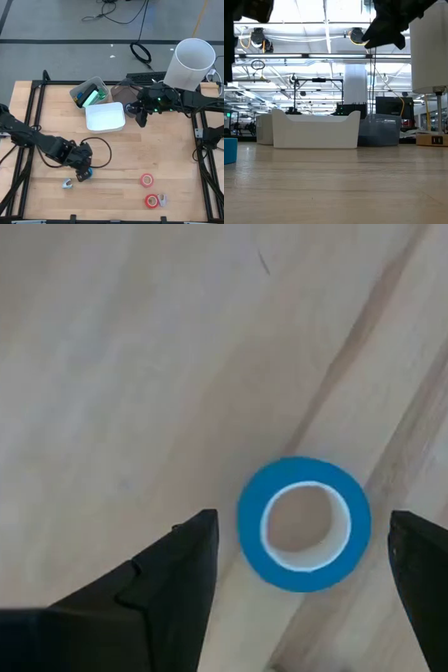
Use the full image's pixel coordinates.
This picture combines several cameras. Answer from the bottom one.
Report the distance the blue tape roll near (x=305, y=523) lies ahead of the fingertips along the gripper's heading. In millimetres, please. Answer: 88 millimetres
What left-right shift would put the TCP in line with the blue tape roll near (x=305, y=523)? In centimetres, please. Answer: right: 1.1 centimetres
